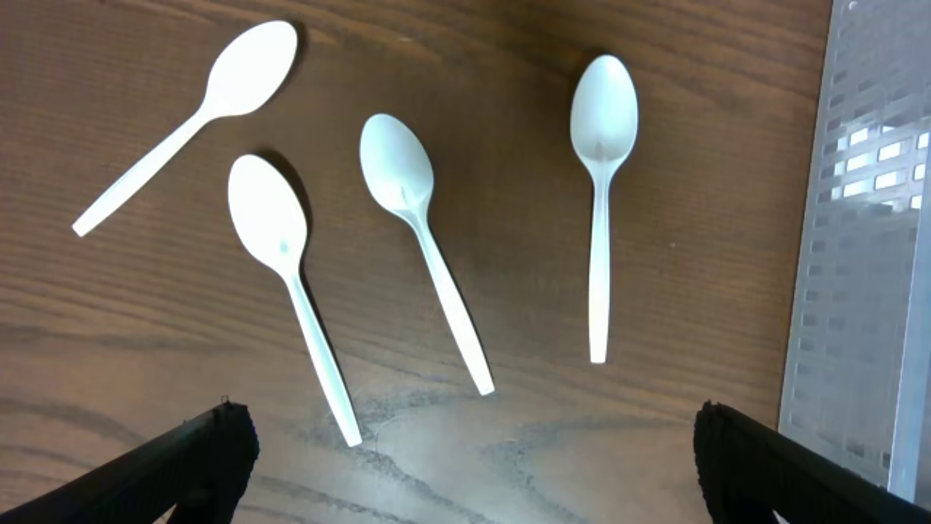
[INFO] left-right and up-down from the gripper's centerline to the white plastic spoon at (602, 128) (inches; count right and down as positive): 2.9, -0.9
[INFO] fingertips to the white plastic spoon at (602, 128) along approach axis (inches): 7.7
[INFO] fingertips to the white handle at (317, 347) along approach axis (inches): 5.7
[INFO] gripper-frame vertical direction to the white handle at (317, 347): down
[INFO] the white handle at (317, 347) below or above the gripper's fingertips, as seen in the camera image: above
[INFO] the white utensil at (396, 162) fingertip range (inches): 7.7
